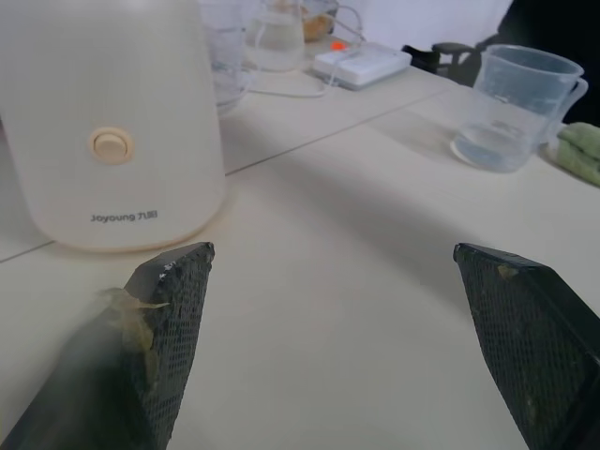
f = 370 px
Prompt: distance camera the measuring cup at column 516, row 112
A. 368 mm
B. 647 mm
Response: A

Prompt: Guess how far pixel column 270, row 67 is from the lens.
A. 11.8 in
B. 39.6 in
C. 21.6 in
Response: C

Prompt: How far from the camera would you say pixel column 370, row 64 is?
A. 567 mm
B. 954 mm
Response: A

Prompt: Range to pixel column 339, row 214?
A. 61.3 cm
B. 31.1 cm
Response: B

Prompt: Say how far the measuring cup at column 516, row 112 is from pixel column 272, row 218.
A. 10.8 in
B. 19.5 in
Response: A

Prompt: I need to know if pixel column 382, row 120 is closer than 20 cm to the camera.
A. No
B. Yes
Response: A

